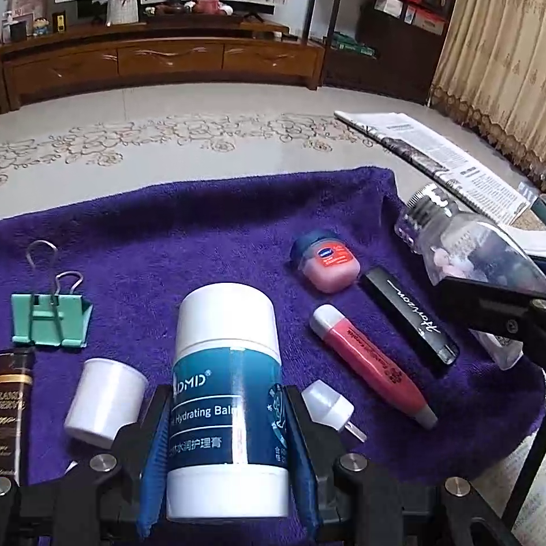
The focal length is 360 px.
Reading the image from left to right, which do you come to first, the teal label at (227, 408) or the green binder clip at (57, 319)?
the green binder clip
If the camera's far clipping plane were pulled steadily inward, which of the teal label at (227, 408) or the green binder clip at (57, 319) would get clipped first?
the green binder clip
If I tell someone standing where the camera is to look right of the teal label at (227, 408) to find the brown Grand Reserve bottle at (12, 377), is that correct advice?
no
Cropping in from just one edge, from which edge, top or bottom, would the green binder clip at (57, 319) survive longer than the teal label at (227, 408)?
bottom
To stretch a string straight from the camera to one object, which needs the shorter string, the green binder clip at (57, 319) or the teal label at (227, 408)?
the teal label
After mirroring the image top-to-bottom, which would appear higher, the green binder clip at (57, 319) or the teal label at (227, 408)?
the teal label
